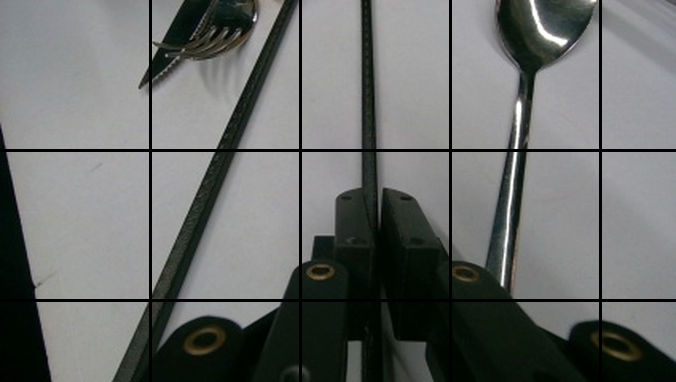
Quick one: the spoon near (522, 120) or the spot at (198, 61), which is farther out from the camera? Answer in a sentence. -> When the spot at (198, 61) and the spoon near (522, 120) are compared by camera distance, the farther is the spot at (198, 61).
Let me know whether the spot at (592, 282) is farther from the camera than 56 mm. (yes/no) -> Yes
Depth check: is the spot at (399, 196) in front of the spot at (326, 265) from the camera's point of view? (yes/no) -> No
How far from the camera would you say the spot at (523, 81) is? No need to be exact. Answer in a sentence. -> Measured from the camera, the spot at (523, 81) is 130 mm away.
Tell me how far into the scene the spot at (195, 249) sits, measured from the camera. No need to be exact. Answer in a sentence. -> The distance from the camera to the spot at (195, 249) is 116 mm.
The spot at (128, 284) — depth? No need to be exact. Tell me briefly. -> The depth at the spot at (128, 284) is 113 mm.
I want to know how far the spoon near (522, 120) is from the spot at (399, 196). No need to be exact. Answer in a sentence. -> The segment joining the spoon near (522, 120) and the spot at (399, 196) has a length of 64 mm.
